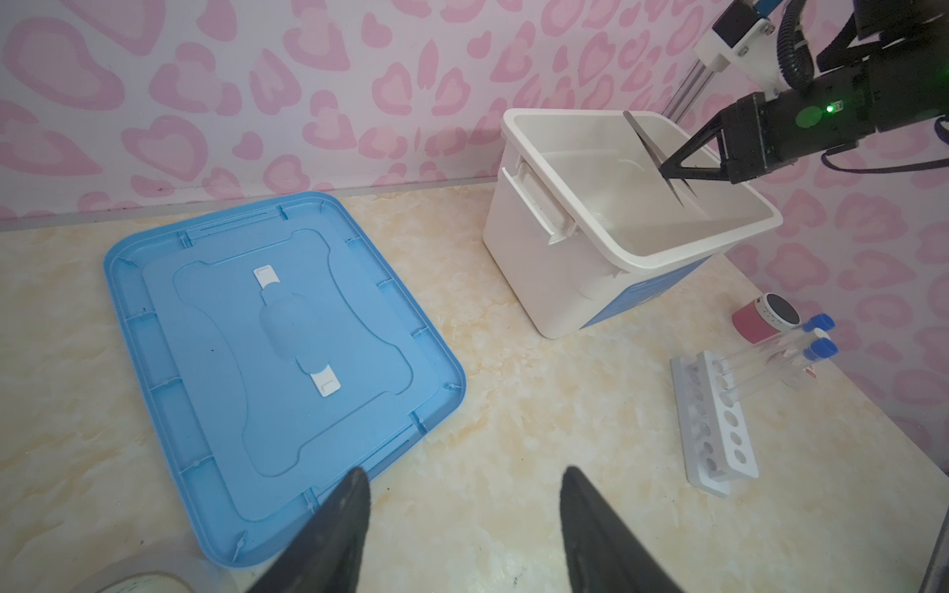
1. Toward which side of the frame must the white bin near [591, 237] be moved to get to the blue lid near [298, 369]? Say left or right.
left
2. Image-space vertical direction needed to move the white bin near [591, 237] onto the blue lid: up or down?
down
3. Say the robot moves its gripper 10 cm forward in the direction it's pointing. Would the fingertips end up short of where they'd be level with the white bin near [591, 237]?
yes
